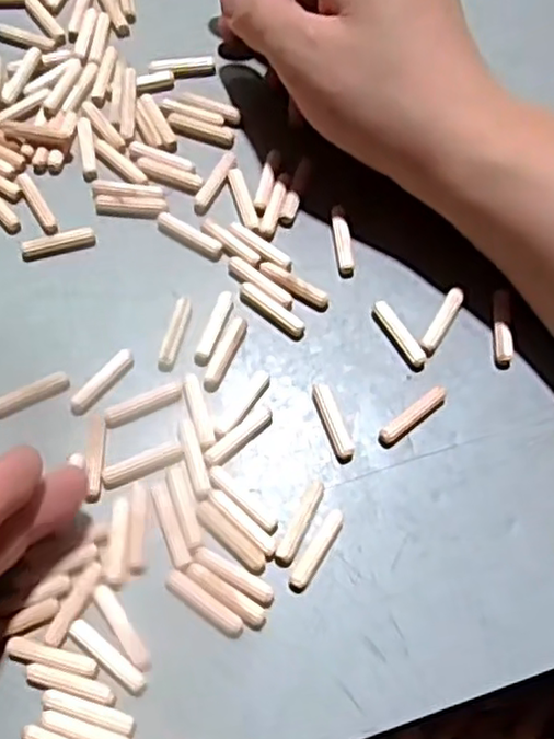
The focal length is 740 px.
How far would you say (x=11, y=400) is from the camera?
25.9 cm

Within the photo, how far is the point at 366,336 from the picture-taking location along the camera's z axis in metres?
0.284

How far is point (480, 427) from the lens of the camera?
0.879 ft

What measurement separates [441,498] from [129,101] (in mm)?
205

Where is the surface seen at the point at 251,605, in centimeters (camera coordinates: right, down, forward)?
(-0.8, 7.6, 23.2)

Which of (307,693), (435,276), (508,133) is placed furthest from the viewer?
(435,276)

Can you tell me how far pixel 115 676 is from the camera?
222 millimetres

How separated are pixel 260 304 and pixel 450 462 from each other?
9.0cm

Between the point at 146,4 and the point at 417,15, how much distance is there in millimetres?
146

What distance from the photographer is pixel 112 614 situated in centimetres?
23.0

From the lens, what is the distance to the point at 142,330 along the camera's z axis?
0.920ft

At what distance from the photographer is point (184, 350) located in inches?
10.75

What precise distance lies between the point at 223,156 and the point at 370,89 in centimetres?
7.1

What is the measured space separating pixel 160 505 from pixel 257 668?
6.2 centimetres

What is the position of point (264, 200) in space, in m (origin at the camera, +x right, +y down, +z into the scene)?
(-0.006, -0.066, 0.303)

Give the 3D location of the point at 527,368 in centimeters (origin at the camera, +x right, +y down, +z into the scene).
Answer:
(9.0, 0.1, 27.9)

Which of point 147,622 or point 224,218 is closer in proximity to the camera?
point 147,622

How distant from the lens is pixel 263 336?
280mm

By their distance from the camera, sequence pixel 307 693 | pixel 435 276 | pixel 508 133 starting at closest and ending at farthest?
pixel 307 693 < pixel 508 133 < pixel 435 276

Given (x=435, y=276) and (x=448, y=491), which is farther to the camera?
(x=435, y=276)

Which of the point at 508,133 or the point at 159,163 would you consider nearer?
the point at 508,133

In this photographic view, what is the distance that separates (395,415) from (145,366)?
0.093 m

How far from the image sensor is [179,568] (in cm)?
23.4
